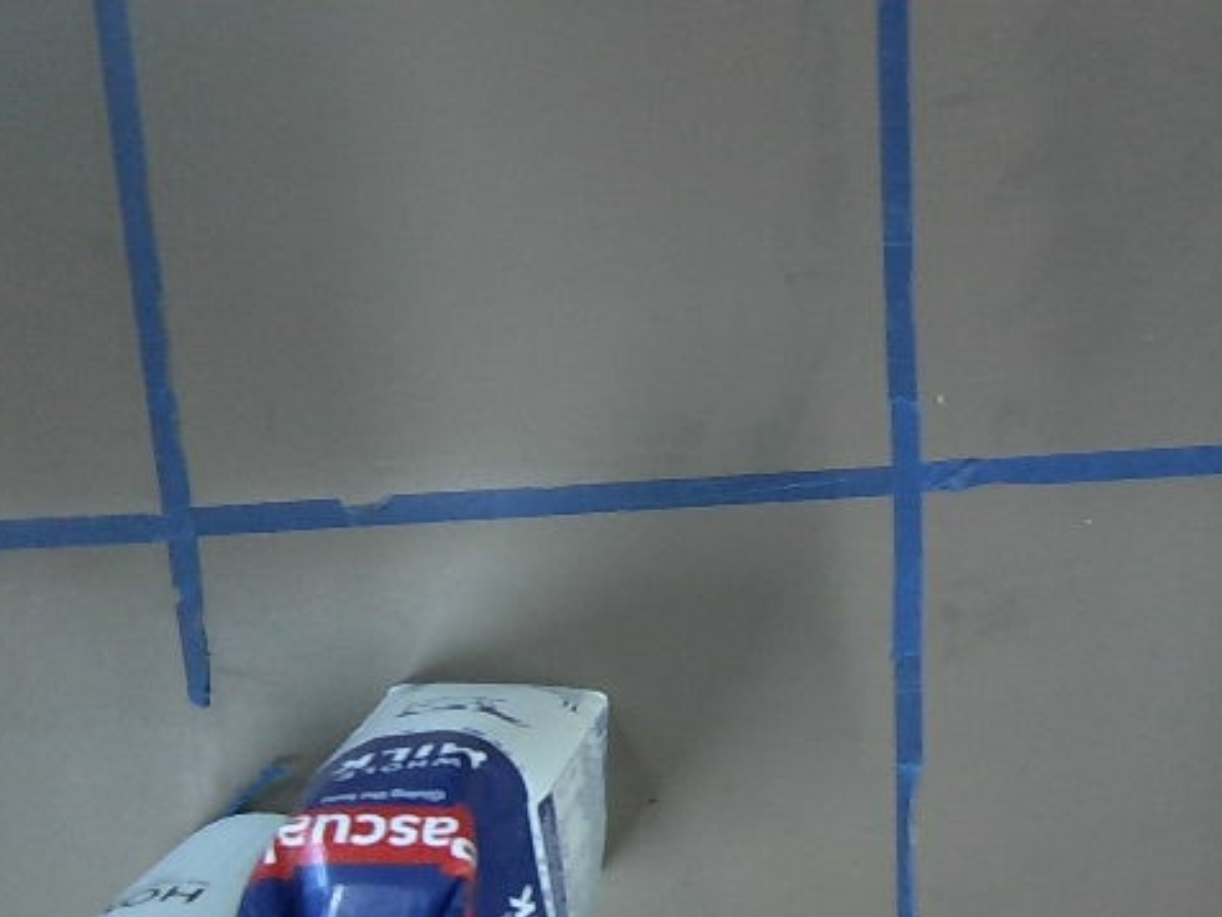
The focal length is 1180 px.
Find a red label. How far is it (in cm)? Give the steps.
Position in the image: (365, 833)
Edge pixels: (272, 842), (475, 842)
Apparent size = 475 - 272 = 203 px
Physical size ≈ 4.2 cm
Distance = focal length * physical size / apparent size = 1180 * 4.2 / 203 = 24.4 cm
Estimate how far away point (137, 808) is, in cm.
41.9
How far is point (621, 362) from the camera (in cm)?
39.4
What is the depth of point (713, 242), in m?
0.388
